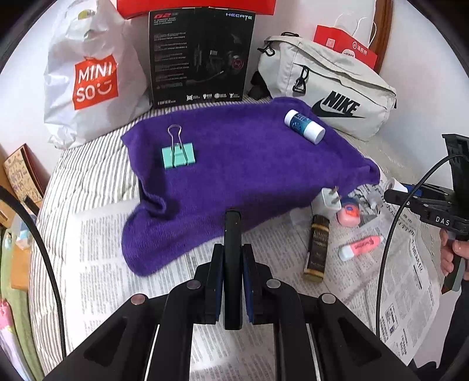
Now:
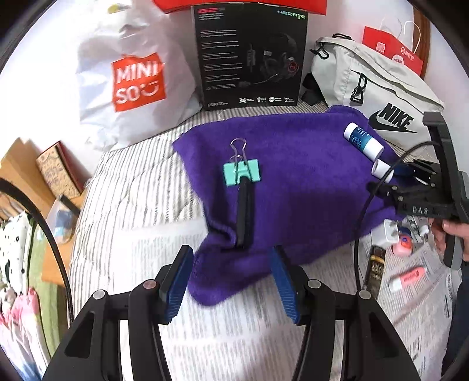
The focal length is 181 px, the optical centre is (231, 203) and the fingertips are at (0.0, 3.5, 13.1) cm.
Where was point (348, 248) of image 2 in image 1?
[285, 218]
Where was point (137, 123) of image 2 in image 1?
[92, 120]
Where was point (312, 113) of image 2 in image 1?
[252, 103]
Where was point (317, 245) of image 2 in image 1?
[248, 214]
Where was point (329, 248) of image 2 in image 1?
[263, 219]
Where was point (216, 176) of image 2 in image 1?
[154, 158]
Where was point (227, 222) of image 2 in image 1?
[160, 195]
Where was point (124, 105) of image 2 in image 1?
[82, 104]
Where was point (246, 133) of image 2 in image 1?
[186, 123]
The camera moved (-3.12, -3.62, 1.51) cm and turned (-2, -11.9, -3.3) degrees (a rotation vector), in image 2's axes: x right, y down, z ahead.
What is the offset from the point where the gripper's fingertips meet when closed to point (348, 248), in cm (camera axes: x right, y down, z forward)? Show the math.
Match in image 1: (285, 218)
Lens distortion: too large to triangulate
Estimated depth ≈ 16.8 cm
Right of the camera ≈ 13.2 cm
Down from the camera ≈ 5.1 cm
Offset = (right, down, depth) − fingertips = (13.2, 5.1, 16.8) − (0.0, 3.5, 13.1) = (13.2, 1.6, 3.7) cm
Between the fingers? no
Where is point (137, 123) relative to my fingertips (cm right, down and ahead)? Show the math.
Match in image 1: (92, 120)
Lens distortion: too large to triangulate
Estimated depth ≈ 25.0 cm
Right of the camera ≈ -15.8 cm
Down from the camera ≈ -13.4 cm
Offset = (right, down, depth) − fingertips = (-15.8, -13.4, 25.0) − (0.0, 3.5, 13.1) = (-15.8, -16.9, 11.9) cm
Between the fingers? no
